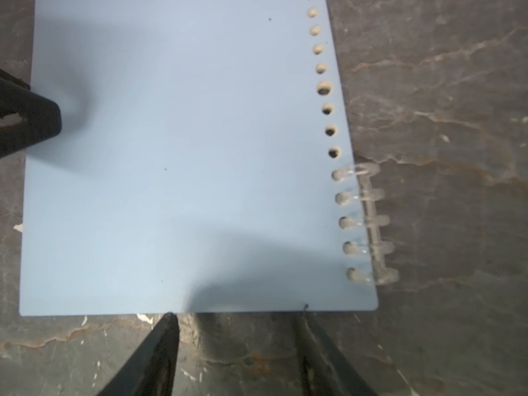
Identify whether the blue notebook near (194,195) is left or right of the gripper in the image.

left

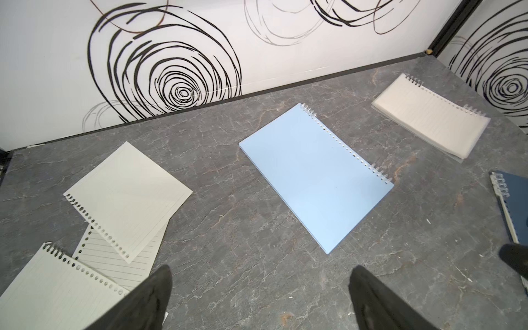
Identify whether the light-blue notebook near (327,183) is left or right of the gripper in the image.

right

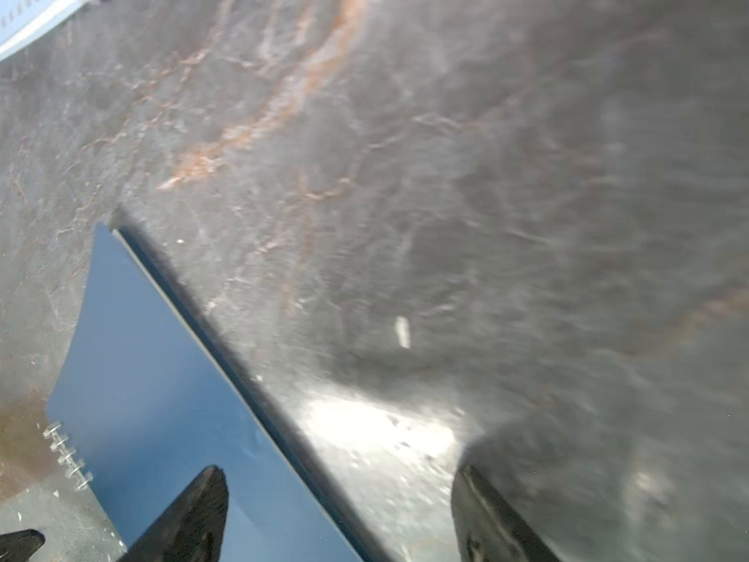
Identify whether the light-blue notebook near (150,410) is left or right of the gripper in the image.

left

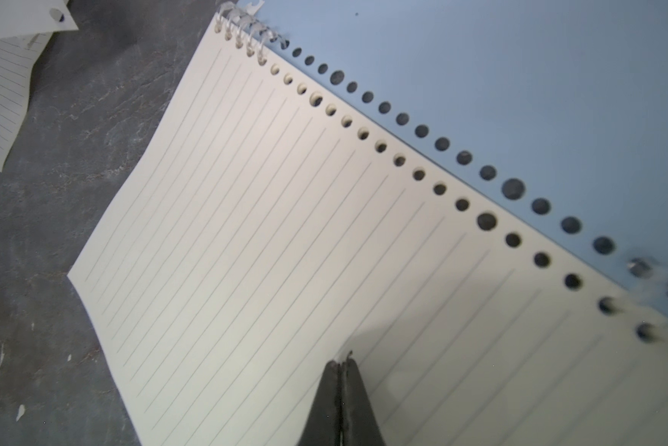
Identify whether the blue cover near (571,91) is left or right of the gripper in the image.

right

